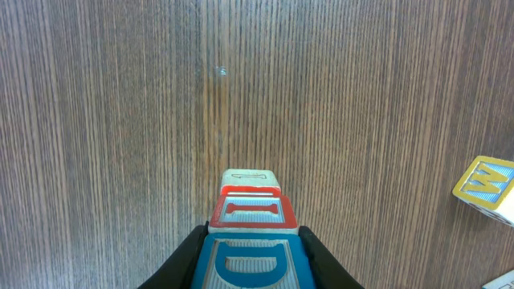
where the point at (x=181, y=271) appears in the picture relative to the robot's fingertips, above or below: below
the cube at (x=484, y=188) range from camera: 15.2 cm
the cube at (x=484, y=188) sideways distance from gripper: right by 13.5 cm
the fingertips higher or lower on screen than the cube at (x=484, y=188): lower
